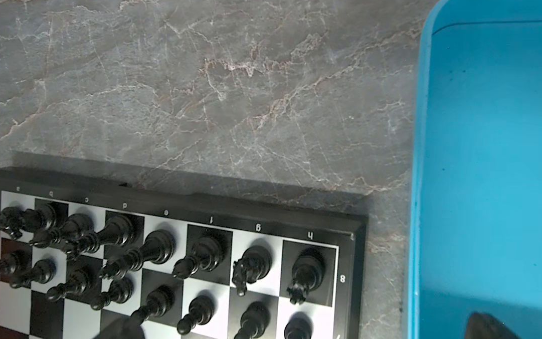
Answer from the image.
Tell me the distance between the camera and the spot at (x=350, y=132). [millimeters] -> 196 mm.
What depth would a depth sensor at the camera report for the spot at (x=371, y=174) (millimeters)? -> 194 mm.
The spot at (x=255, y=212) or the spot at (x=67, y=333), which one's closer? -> The spot at (x=255, y=212).
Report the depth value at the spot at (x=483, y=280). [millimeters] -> 174 mm.
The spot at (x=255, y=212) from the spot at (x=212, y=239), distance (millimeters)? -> 30 mm.
